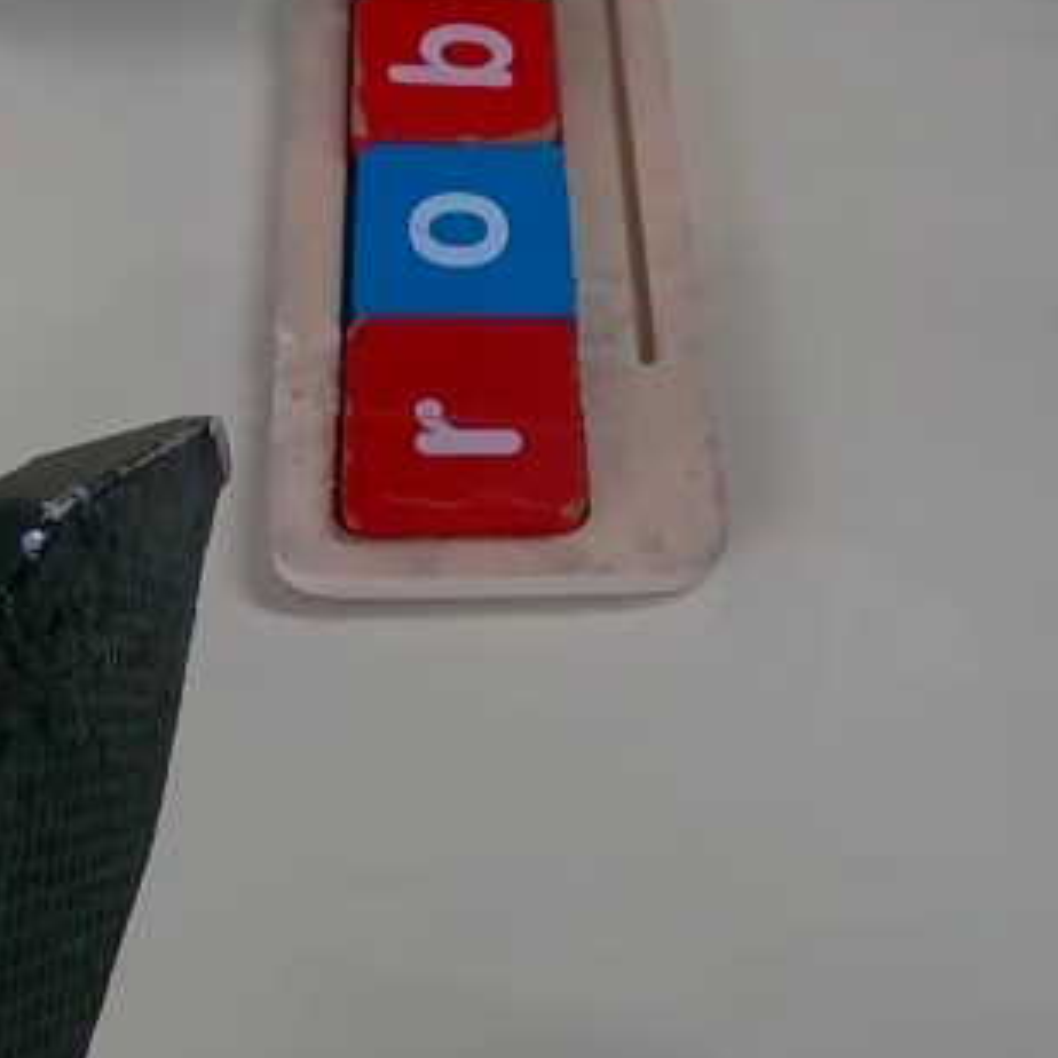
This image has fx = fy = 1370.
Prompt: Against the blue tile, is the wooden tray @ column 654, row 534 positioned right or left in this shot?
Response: right

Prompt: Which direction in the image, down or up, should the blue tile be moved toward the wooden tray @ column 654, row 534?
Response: down

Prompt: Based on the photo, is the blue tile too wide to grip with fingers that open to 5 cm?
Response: no

